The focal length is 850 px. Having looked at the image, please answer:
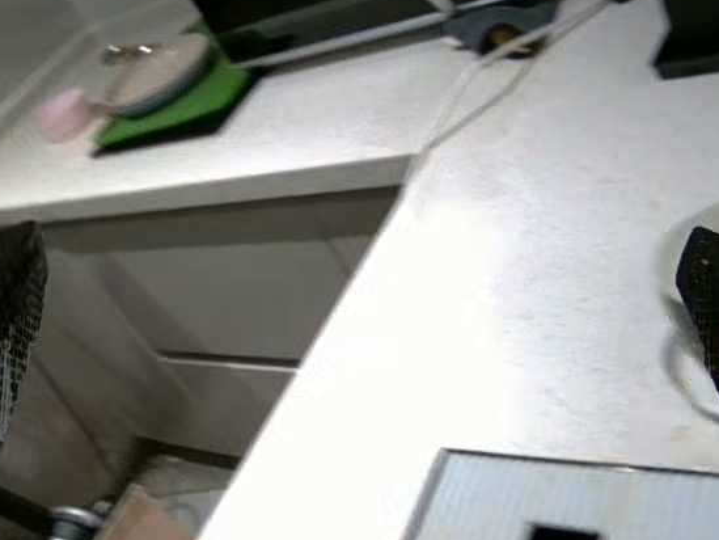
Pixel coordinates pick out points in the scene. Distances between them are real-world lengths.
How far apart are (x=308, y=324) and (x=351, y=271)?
0.171m

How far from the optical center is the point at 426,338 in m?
0.675

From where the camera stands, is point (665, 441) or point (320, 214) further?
point (320, 214)

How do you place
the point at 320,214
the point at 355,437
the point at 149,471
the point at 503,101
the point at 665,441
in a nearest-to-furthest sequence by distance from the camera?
1. the point at 665,441
2. the point at 355,437
3. the point at 503,101
4. the point at 320,214
5. the point at 149,471

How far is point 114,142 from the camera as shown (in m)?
1.356

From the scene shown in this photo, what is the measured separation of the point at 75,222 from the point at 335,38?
0.553 m

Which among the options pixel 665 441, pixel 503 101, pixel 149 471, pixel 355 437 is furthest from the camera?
pixel 149 471

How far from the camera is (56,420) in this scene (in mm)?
1799

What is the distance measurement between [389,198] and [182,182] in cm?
31.2

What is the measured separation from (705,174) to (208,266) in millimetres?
795

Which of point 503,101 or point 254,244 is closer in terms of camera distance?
point 503,101

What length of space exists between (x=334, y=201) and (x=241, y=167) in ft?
0.435

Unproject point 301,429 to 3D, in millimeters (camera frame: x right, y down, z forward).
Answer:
(-47, 124, 660)

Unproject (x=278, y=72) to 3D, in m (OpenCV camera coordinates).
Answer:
(-0.120, -0.283, 1.229)

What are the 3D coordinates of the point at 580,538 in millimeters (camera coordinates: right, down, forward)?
(82, 100, 322)

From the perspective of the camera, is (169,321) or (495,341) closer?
(495,341)

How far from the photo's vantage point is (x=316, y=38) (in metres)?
1.132

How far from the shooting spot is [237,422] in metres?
1.656

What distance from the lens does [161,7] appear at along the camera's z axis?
1.722 meters

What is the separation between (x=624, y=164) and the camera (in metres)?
0.728

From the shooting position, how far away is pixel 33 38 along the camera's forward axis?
69.36 inches

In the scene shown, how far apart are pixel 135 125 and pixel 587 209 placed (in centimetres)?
82.0

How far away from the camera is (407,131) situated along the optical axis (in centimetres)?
94.0
